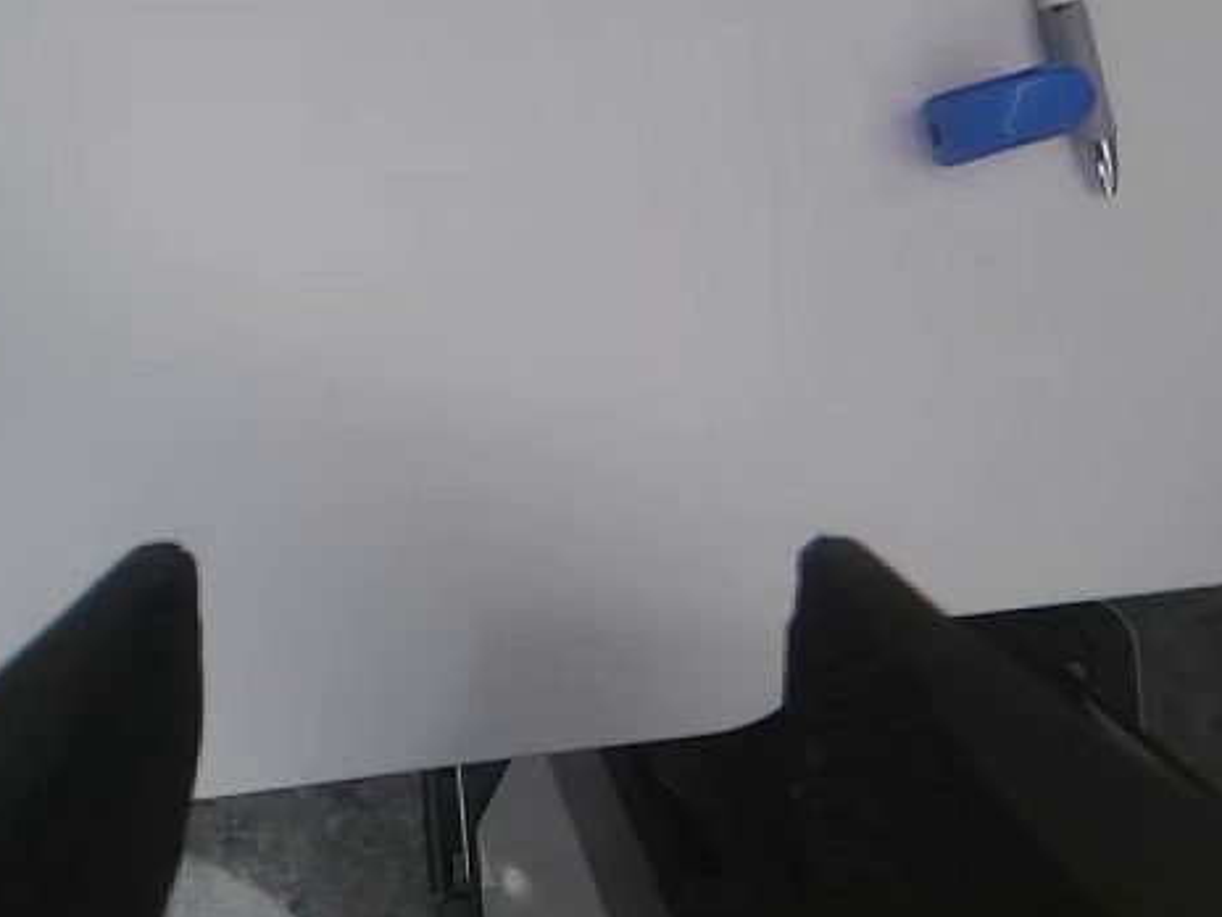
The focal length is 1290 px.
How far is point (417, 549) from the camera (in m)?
0.36
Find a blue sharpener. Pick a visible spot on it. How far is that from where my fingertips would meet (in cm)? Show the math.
Where the fingertips would meet: pixel (494, 633), depth ≈ 12.0 cm
Blue sharpener: pixel (975, 122), depth ≈ 34.4 cm
Ahead = object depth - fingertip depth = 34.4 - 12.0 = 22.4 cm
Right of the fingertips ≈ 13.1 cm
Down from the fingertips ≈ -7.6 cm
Straight-line distance = √(ahead² + right² + down²) = √(22.4² + 13.1² + (-7.6)²) = 27.0 cm
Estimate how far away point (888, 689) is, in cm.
9.6
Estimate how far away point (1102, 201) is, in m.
0.38
